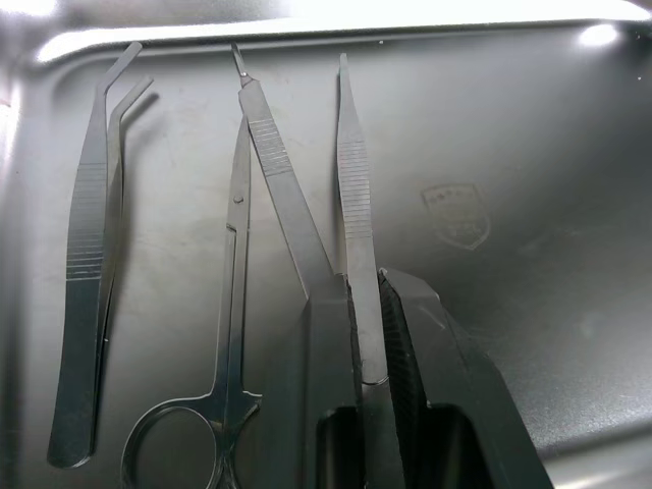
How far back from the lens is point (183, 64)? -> 0.138 metres.
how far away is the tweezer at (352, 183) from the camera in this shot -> 0.122 metres.
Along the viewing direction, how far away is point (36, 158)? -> 0.125 metres.
